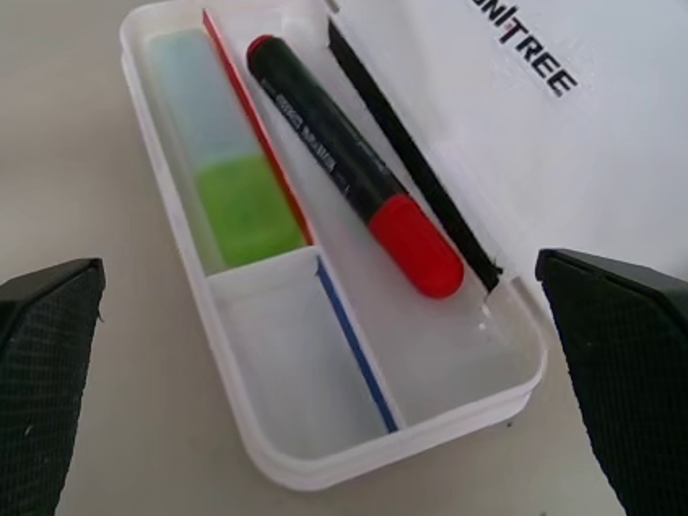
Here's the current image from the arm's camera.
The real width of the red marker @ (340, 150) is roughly 0.7 in.
